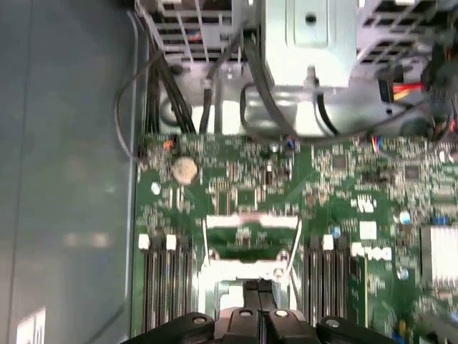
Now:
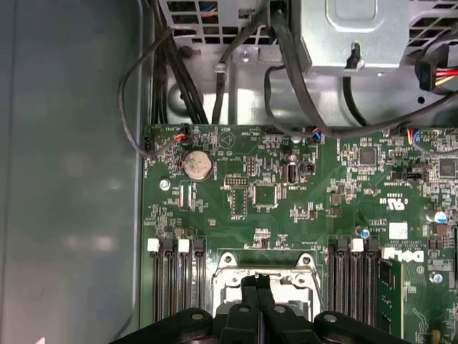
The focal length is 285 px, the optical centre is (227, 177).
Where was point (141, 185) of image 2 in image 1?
[134, 189]
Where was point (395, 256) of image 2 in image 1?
[365, 253]
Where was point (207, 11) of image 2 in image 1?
[192, 35]
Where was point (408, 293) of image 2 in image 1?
[378, 287]
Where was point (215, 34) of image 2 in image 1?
[201, 55]
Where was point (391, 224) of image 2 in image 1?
[361, 224]
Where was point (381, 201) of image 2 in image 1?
[352, 202]
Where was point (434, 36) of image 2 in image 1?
[395, 56]
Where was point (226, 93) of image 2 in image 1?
[212, 105]
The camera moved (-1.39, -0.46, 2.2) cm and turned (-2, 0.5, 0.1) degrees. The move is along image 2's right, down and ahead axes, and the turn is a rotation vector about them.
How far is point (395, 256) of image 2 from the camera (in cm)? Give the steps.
In image 1: (365, 253)
Lens distortion: small
Corrected for the turn = (365, 253) rotated by (2, -0.5, -0.1) degrees = (361, 242)
Parallax in x = 361 - 395 = -34 px
Pixels from centre = 361 - 227 = 134 px
Depth = (focal length * move right - pixels from centre * move ahead) / parallax = (285 * (-1.39) - 134 * 2.2) / (-34) = (-396.15 - 294.8) / (-34) = -690.95 / (-34) = 20.3 cm
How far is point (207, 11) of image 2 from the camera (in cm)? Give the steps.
In image 1: (192, 35)
Lens distortion: small
Corrected for the turn = (192, 35) rotated by (2, -0.5, -0.1) degrees = (189, 22)
Parallax in x = 189 - 207 = -18 px
Pixels from centre = 189 - 227 = -38 px
Depth = (focal length * move right - pixels from centre * move ahead) / parallax = (285 * (-1.39) - (-38) * 2.2) / (-18) = (-396.15 - (-83.6)) / (-18) = -312.55 / (-18) = 17.4 cm
